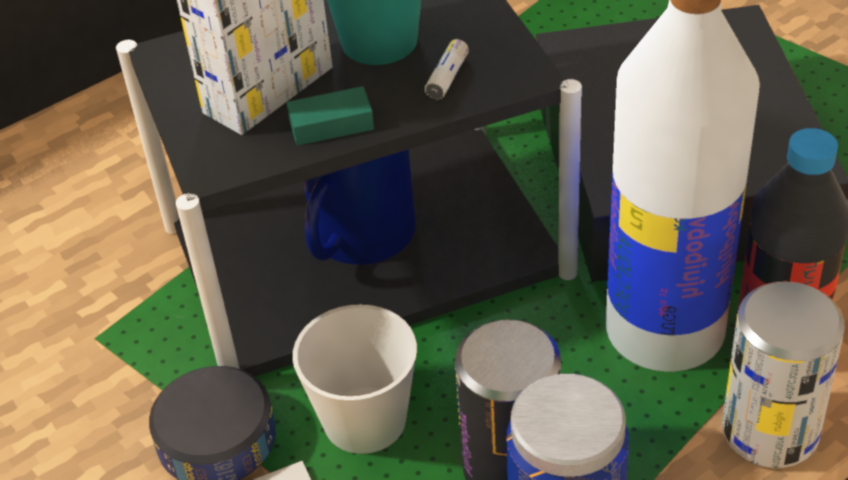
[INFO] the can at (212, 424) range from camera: 96.7 cm
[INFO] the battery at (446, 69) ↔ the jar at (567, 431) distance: 28.0 cm
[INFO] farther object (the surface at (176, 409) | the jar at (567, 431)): the surface at (176, 409)
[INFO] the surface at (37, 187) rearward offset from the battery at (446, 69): 24.2 cm
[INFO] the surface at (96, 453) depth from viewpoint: 100.1 cm
